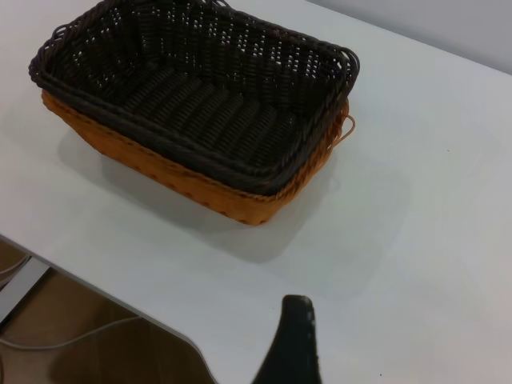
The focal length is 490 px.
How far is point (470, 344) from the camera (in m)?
0.49
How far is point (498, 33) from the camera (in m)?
0.71
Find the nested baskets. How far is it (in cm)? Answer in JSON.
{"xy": [199, 105], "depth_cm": 61.8}
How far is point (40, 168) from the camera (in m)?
0.59
